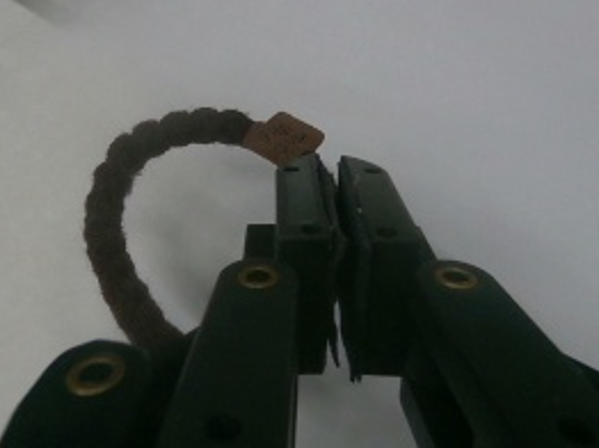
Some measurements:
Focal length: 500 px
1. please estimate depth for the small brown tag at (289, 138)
Around 0.114 m.
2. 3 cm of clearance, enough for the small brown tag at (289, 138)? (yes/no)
Yes.
